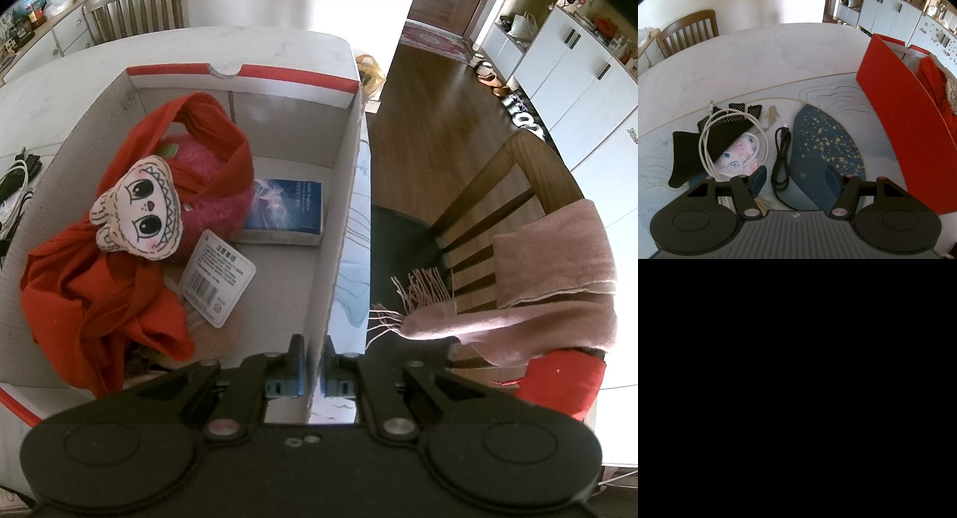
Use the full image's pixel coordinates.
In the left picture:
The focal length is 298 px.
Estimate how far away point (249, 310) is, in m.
0.23
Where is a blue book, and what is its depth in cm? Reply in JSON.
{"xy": [288, 208], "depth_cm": 22.6}
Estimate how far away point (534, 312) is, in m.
0.32
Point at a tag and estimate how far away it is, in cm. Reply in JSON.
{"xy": [216, 279], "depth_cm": 16.5}
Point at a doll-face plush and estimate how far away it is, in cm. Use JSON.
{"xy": [139, 211], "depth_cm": 12.2}
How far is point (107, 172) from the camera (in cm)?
14.6
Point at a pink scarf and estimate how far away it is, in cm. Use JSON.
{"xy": [549, 288], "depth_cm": 31.2}
